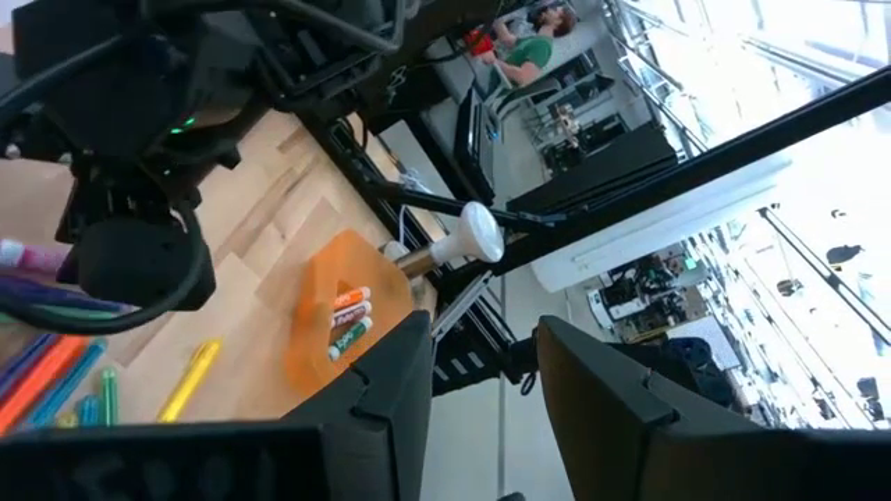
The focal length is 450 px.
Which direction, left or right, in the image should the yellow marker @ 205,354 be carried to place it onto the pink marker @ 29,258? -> left
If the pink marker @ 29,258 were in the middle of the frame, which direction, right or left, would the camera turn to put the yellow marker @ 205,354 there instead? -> right
